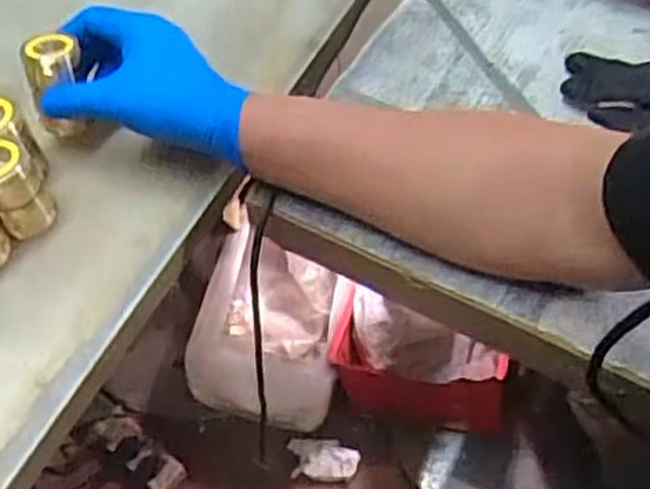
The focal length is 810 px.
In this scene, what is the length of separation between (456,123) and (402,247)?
0.087 m

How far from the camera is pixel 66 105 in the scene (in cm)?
53.8

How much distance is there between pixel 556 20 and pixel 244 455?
82.8 centimetres

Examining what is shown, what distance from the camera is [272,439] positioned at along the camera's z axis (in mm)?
1232

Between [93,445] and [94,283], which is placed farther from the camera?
[93,445]

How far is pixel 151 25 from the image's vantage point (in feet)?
1.786

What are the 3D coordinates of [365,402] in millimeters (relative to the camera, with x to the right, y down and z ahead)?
(59, 232, 1196)

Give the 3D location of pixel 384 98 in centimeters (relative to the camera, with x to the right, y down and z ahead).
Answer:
(4.5, -10.9, 60.9)

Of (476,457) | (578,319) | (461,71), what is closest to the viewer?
(578,319)

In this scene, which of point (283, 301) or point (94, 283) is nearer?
point (94, 283)

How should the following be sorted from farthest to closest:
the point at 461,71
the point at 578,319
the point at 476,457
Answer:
the point at 476,457, the point at 461,71, the point at 578,319

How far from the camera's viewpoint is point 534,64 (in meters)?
0.614

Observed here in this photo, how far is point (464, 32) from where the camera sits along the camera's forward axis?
63.4 centimetres

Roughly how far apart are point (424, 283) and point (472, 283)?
0.102ft

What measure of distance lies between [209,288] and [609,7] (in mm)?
806

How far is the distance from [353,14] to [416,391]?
638 millimetres

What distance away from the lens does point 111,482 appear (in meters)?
1.202

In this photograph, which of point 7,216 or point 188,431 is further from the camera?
point 188,431

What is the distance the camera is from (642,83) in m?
0.562

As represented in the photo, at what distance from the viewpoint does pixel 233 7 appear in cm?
67.1

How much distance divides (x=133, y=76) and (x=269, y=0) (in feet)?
0.625

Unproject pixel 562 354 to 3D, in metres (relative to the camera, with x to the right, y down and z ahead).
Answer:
(0.145, 0.067, 0.495)

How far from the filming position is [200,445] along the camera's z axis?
4.081 feet
